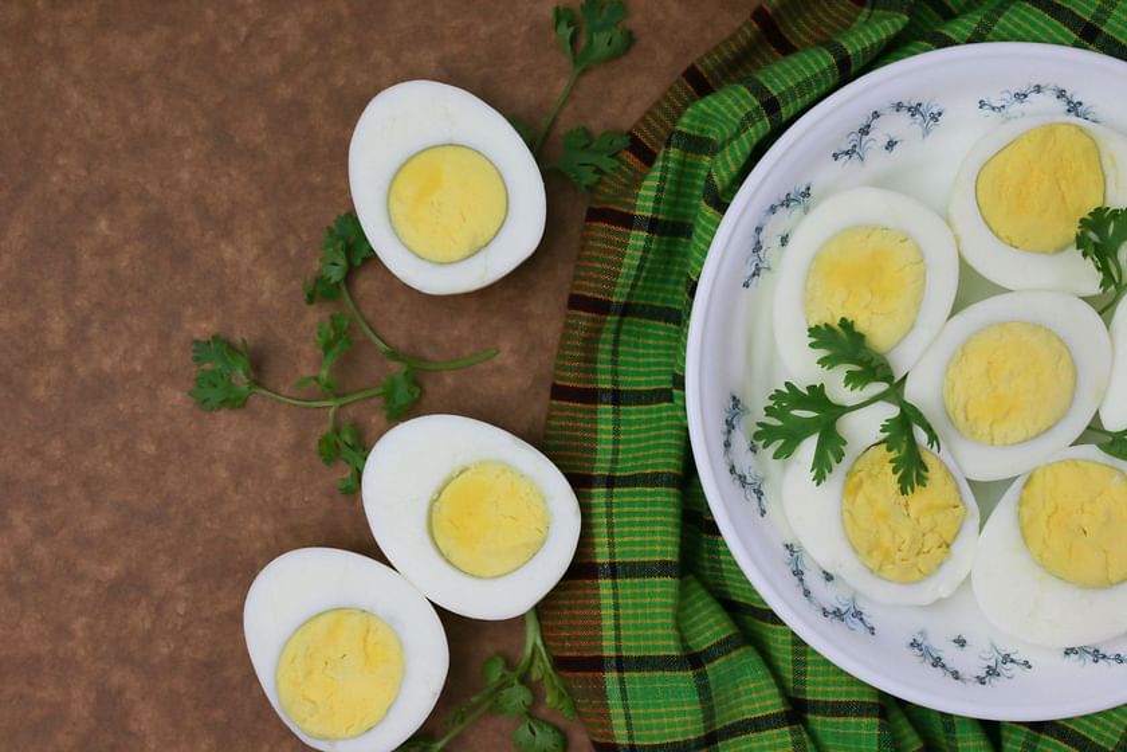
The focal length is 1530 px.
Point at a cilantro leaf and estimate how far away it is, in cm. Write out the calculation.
Location: (802, 425)
Edge pixels: (769, 398), (840, 458)
Apparent size = √((840 − 769)² + (458 − 398)²) = 93 px
True size ≈ 2.2 cm
Distance from the camera = focal length × true size / apparent size = 1530 × 2.2 / 93 = 36.2 cm
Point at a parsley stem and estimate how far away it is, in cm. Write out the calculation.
Location: (407, 357)
Edge pixels: (345, 305), (483, 361)
Apparent size = √((483 − 345)² + (361 − 305)²) = 149 px
True size ≈ 3.9 cm
Distance from the camera = focal length × true size / apparent size = 1530 × 3.9 / 149 = 40.0 cm
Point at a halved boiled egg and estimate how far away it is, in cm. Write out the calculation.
Location: (470, 514)
Edge pixels: (376, 445), (558, 579)
Apparent size = √((558 − 376)² + (579 − 445)²) = 226 px
True size ≈ 5.7 cm
Distance from the camera = focal length × true size / apparent size = 1530 × 5.7 / 226 = 38.6 cm
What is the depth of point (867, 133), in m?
0.366
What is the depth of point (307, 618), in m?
0.387
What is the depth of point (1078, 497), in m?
0.358
